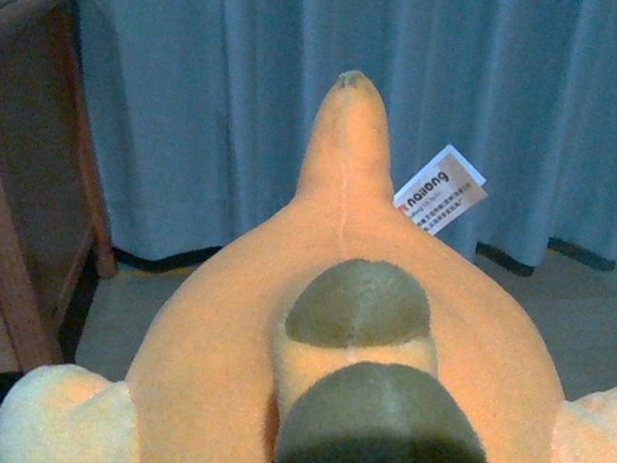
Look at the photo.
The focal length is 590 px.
How far does point [122, 390] lie from the point of view of this shot?
Answer: Along the camera's viewing axis, point [122, 390] is 0.143 m out.
0.096 m: is point [299, 433] farther than that from the camera? True or false?
Answer: False
Is point [375, 378] nearer to the camera than point [67, 417], or the other way round?
Answer: Of point [67, 417] and point [375, 378], the shallower in depth is point [375, 378].
What depth does the camera see point [602, 60] at?
Answer: Point [602, 60] has a depth from the camera of 0.961 m.
Tell me the distance between the camera and point [92, 291].
Answer: Point [92, 291] is at a depth of 1.082 m.
What distance is there between point [553, 167] and point [299, 433]?
Answer: From point [553, 167] to point [299, 433] it is 0.978 m.
Does the gap between the lens and point [553, 167] exceed 0.74 m? True or false?
Answer: True
Estimate, in the real 3D scene, the distance from point [122, 390] to point [67, 417].
Answer: Measured in 3D, the distance from point [122, 390] to point [67, 417] is 0.015 m.
